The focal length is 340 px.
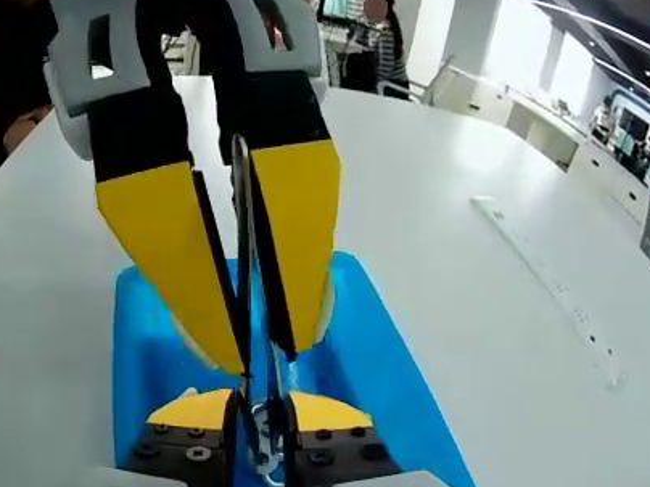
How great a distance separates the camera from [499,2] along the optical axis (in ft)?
10.48

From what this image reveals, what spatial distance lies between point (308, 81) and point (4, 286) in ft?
0.76

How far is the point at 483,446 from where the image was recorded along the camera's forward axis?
16.4cm

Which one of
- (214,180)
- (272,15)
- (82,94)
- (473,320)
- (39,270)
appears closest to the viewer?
(82,94)

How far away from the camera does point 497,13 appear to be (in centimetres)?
328.9

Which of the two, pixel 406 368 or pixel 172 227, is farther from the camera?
pixel 406 368

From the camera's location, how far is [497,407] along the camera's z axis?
18.7 cm

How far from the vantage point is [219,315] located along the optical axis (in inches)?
2.57

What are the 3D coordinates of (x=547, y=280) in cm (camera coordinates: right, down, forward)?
(25.2, 4.0, 32.0)

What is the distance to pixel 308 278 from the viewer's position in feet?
0.24

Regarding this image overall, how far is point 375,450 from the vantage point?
2.87 inches

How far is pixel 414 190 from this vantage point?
15.38 inches

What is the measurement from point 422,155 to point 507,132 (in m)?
0.64

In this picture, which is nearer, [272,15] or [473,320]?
[272,15]

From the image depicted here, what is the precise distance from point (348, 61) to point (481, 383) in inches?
93.54

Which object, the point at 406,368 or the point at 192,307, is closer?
the point at 192,307

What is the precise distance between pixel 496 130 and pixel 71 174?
0.99 m

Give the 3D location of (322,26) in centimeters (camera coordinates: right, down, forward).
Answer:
(3.8, -125.1, 168.6)

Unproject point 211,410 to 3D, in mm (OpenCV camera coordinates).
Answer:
(-31, 49, 85)

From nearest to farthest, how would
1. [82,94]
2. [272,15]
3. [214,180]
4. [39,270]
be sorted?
[82,94] → [272,15] → [39,270] → [214,180]

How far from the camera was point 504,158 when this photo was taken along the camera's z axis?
0.65 m

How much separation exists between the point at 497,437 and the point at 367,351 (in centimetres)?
11.4

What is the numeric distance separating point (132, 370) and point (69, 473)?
0.07 meters
